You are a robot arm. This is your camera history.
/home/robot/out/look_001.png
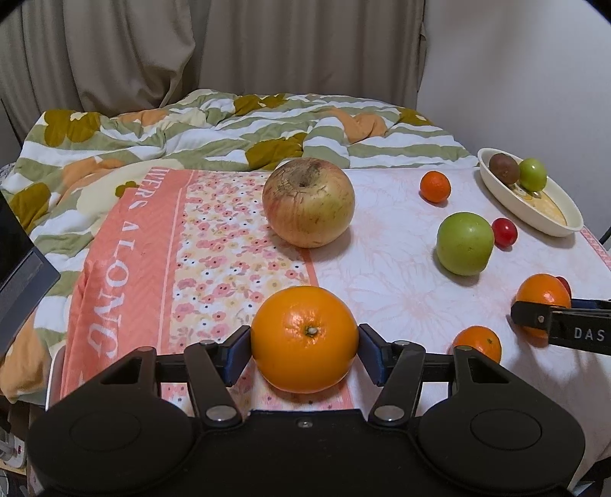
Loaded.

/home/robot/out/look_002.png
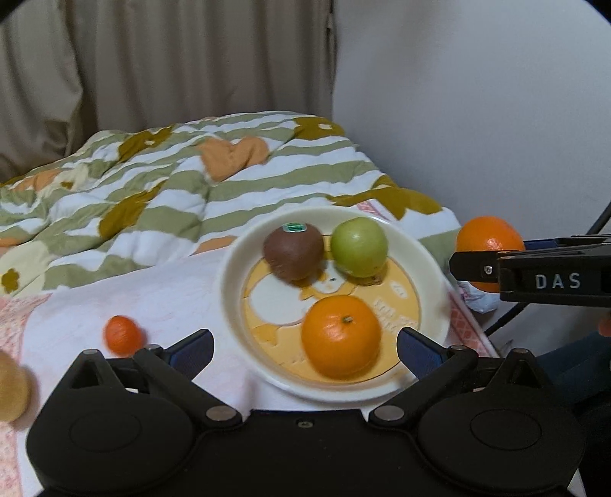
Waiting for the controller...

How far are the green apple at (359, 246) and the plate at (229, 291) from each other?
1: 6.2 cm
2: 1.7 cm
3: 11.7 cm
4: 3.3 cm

3

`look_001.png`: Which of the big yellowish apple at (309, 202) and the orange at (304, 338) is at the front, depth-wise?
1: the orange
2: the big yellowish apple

1

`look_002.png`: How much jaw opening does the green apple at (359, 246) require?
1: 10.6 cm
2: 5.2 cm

2

